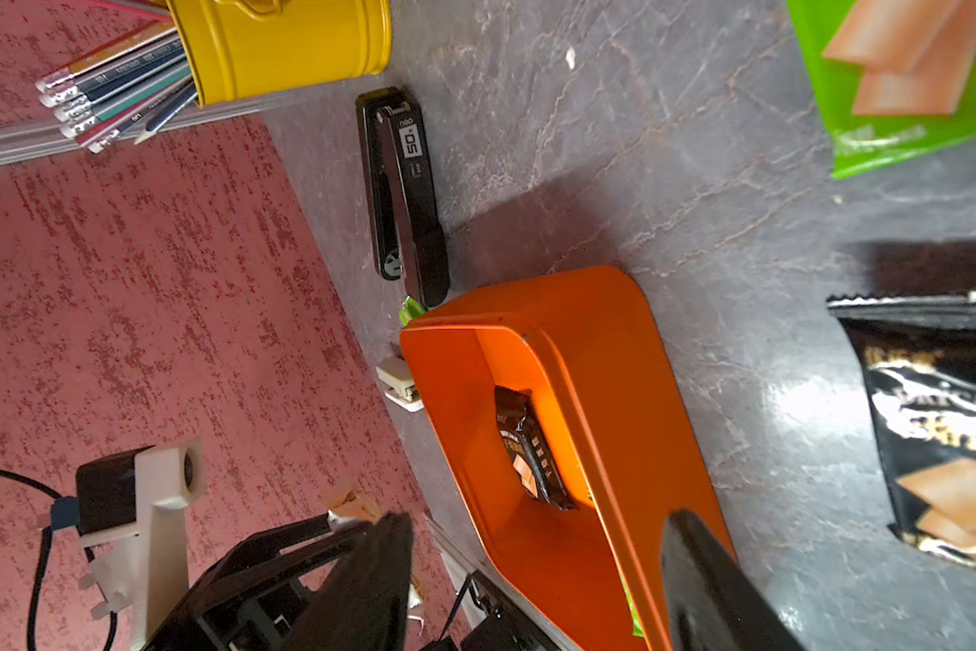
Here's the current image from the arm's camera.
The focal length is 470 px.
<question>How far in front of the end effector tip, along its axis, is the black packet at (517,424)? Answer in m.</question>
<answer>~0.191m</answer>
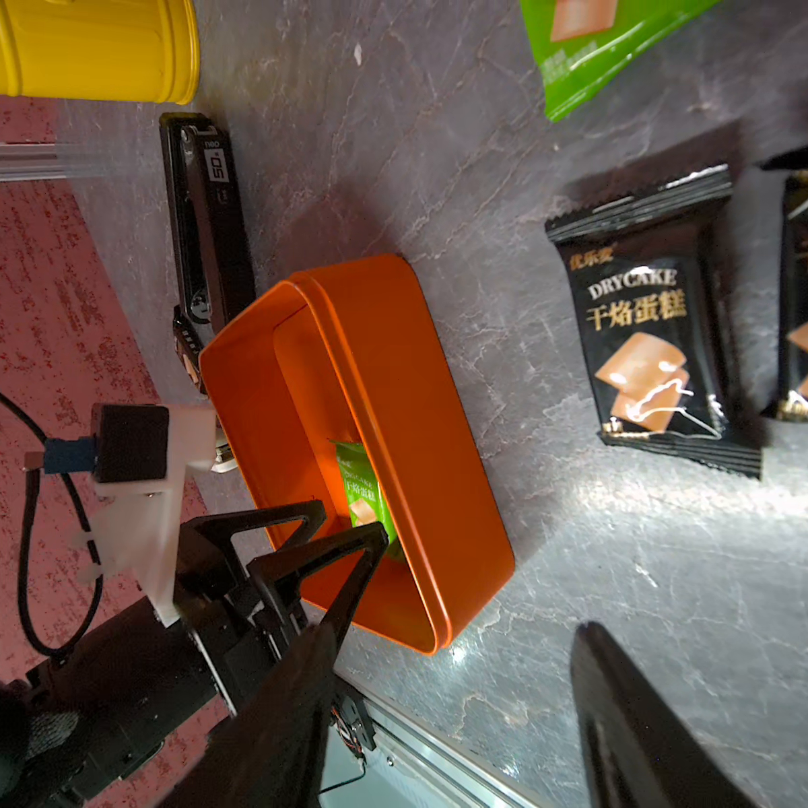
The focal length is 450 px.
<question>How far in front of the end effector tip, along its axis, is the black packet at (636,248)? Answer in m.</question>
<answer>~0.079m</answer>
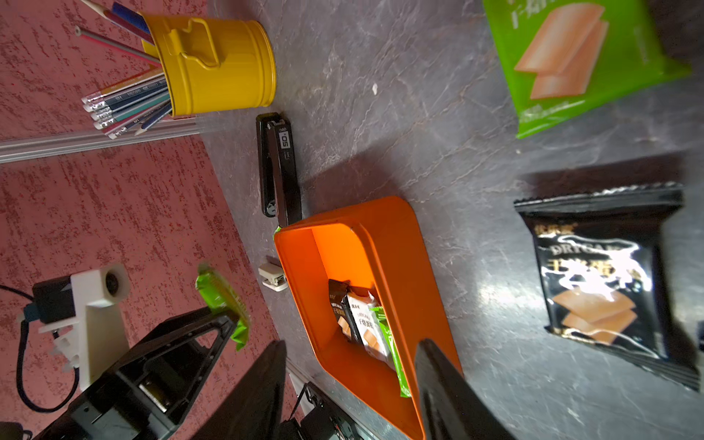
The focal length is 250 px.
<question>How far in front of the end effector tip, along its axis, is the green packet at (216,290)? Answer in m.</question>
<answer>~0.105m</answer>
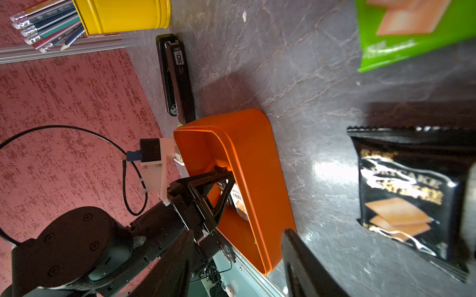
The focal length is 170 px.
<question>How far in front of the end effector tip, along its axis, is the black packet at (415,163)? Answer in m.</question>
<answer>~0.011m</answer>
